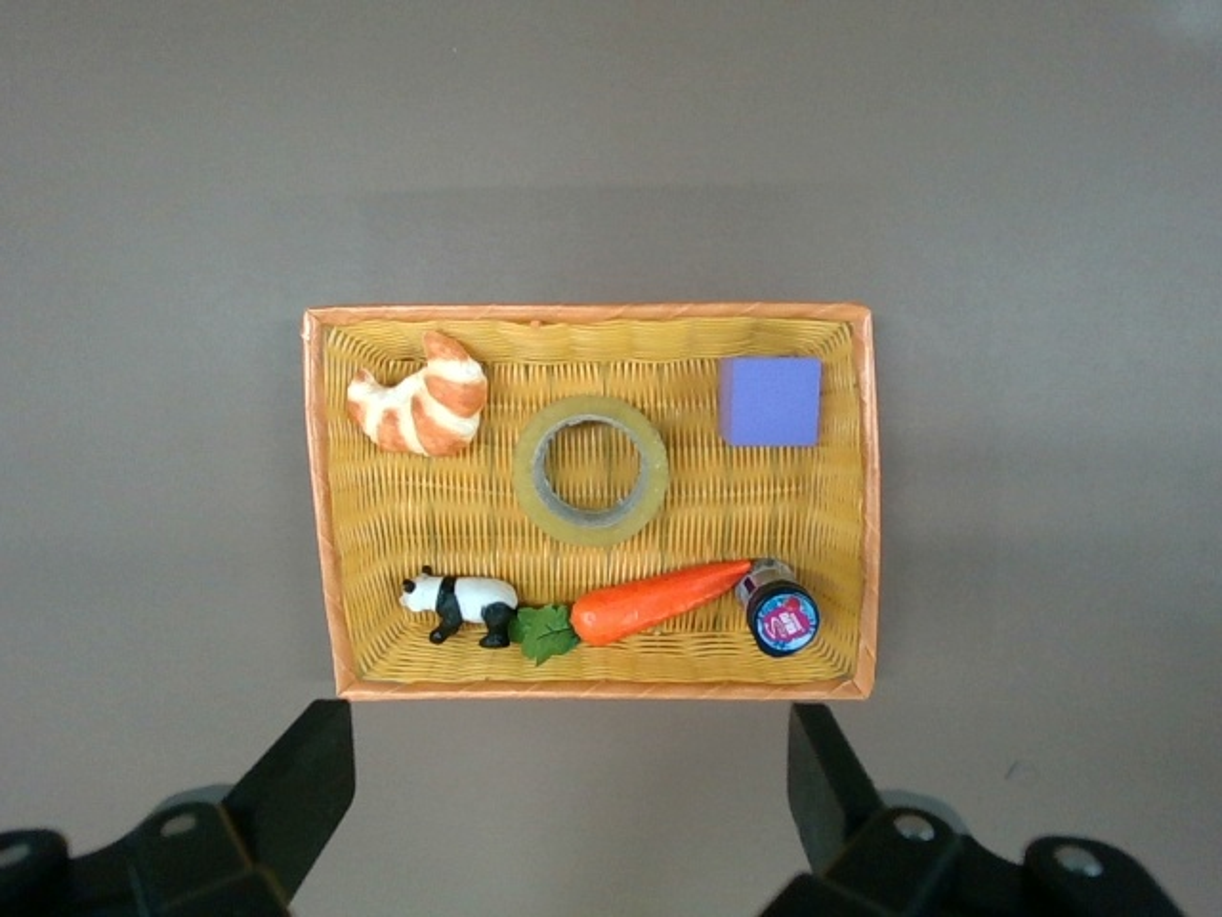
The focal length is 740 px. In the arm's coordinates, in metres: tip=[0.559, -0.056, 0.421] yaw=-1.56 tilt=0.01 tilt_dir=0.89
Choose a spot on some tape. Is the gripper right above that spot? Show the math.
Tape: at (579, 526)
Where the gripper would land: (609, 502)
Offset right in the picture: about -0.020 m
Offset up in the picture: about -0.012 m
Picture right, in the arm's axes = (cos(yaw), sin(yaw)) = (cos(-1.56), sin(-1.56)) = (0.011, -1.000)
Picture up, in the arm's axes = (-sin(yaw), cos(yaw)) = (1.000, 0.011)
Move = offset right * picture right + offset up * picture up = -0.020 * (0.011, -1.000) + (-0.012) * (1.000, 0.011) = (-0.012, 0.020) m
Goal = tip + move = (0.559, -0.056) + (-0.012, 0.020) = (0.547, -0.036) m
Length of the move = sqrt((-0.012)^2 + 0.020^2) = 0.023 m
Lined up (within 0.02 m)? 0.023 >= 0.02, so no
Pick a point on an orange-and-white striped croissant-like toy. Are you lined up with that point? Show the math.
Orange-and-white striped croissant-like toy: at (426, 415)
Where the gripper would land: (609, 502)
Offset right in the picture: about -0.127 m
Offset up in the picture: about 0.070 m
Picture right, in the arm's axes = (cos(yaw), sin(yaw)) = (cos(-1.56), sin(-1.56)) = (0.011, -1.000)
Picture up, in the arm's axes = (-sin(yaw), cos(yaw)) = (1.000, 0.011)
Move = offset right * picture right + offset up * picture up = -0.127 * (0.011, -1.000) + 0.070 * (1.000, 0.011) = (0.069, 0.128) m
Goal = tip + move = (0.559, -0.056) + (0.069, 0.128) = (0.628, 0.072) m
Length of the move = sqrt(0.069^2 + 0.128^2) = 0.145 m
Lined up (within 0.02 m)? 0.145 >= 0.02, so no
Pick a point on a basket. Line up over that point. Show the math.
Basket: at (396, 514)
Where the gripper would land: (609, 502)
Offset right in the picture: about -0.167 m
Offset up in the picture: about -0.007 m
Picture right, in the arm's axes = (cos(yaw), sin(yaw)) = (cos(-1.56), sin(-1.56)) = (0.011, -1.000)
Picture up, in the arm's axes = (-sin(yaw), cos(yaw)) = (1.000, 0.011)
Move = offset right * picture right + offset up * picture up = -0.167 * (0.011, -1.000) + (-0.007) * (1.000, 0.011) = (-0.009, 0.167) m
Goal = tip + move = (0.559, -0.056) + (-0.009, 0.167) = (0.550, 0.111) m
Length of the move = sqrt((-0.009)^2 + 0.167^2) = 0.167 m
Already lined up (within 0.02 m)? 0.167 >= 0.02, so no
